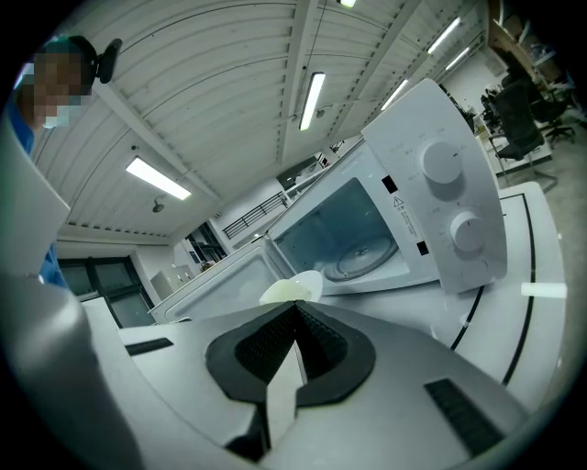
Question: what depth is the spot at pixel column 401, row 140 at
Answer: 102 mm.

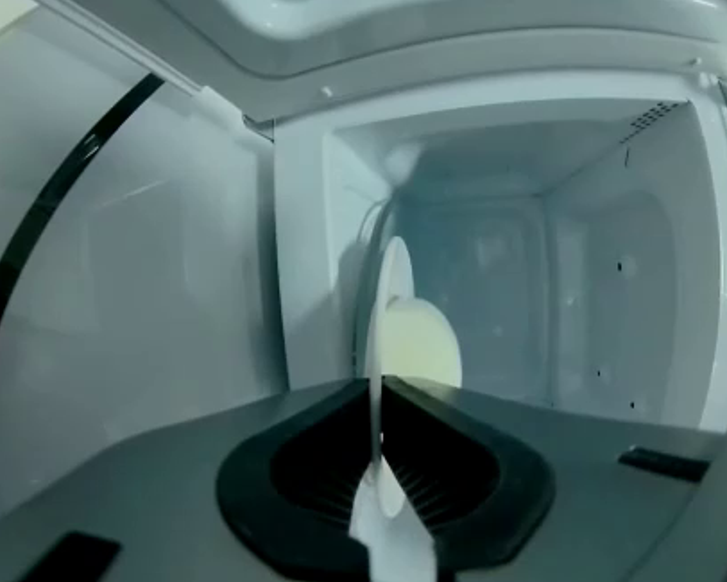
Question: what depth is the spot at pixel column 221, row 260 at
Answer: 119 mm.

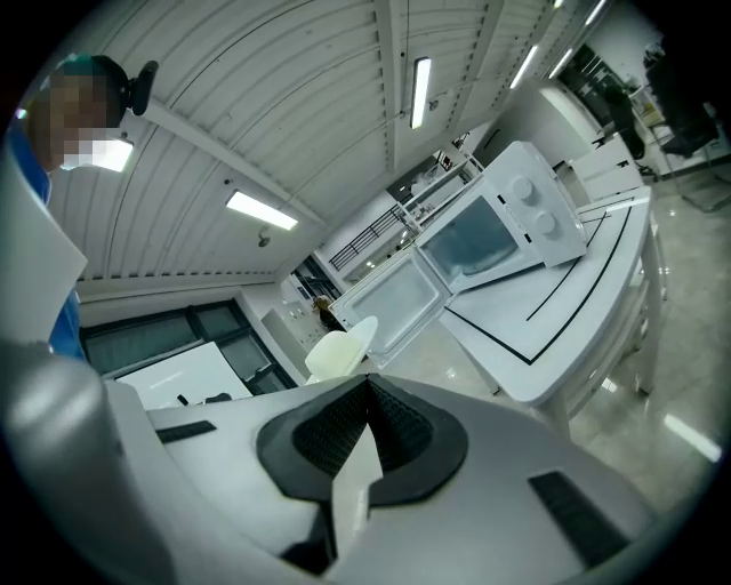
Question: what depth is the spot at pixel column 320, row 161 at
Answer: 2081 mm.

